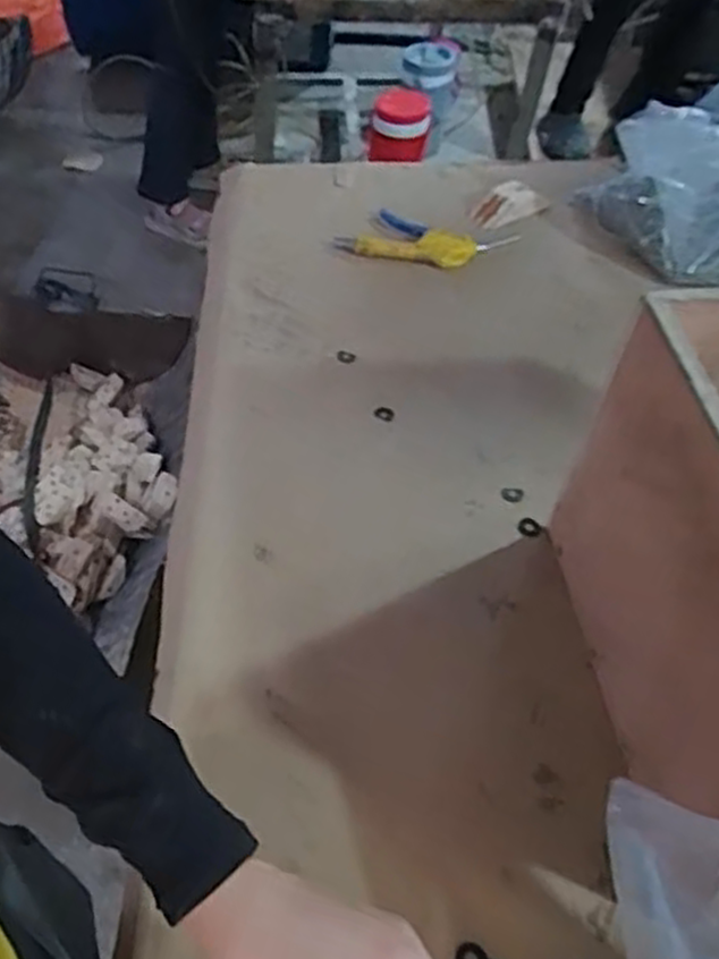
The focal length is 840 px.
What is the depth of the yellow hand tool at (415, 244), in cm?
94.7
